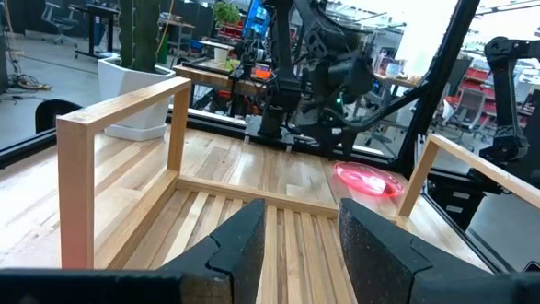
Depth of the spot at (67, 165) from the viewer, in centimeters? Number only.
20.4
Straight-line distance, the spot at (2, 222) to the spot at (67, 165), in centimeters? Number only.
21.3
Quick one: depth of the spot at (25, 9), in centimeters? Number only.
512.5
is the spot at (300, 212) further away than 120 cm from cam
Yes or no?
no
